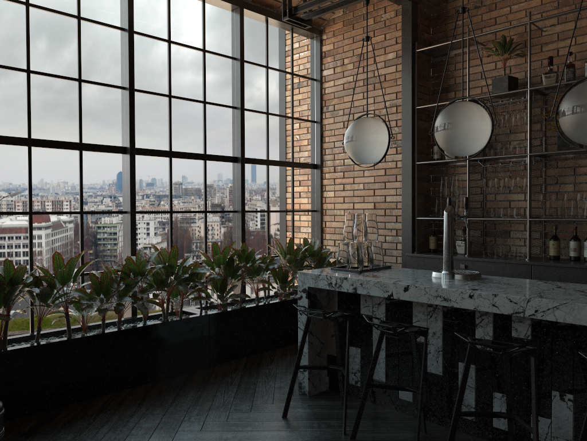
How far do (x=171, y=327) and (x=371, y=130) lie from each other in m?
2.21

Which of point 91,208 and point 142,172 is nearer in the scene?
point 91,208

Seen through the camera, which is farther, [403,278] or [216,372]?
[216,372]

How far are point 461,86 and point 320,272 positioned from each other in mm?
2851

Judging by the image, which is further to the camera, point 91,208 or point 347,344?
point 91,208

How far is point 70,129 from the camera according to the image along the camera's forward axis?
409cm

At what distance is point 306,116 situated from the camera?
604 cm

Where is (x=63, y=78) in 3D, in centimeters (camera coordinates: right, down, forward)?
(-183, -113, 404)

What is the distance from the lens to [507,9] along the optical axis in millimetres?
4929

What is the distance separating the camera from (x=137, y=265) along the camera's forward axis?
4139mm

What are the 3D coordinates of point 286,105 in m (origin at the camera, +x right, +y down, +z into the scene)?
(-0.08, -1.31, 5.80)

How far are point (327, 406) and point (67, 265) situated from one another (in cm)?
206

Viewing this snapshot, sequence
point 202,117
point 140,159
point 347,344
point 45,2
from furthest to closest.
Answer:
point 202,117 → point 140,159 → point 45,2 → point 347,344

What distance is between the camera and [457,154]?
3.14 metres

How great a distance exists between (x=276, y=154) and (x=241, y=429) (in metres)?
3.27

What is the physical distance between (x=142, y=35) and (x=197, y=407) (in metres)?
3.17

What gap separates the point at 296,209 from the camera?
5.93m

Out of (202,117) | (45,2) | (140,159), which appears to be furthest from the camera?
(202,117)

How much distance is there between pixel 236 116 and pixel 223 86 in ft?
1.06

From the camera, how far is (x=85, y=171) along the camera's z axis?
418cm

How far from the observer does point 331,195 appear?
6.04 metres

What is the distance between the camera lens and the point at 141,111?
4.53m

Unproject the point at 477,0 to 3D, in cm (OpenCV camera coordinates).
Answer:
(186, -222, 514)
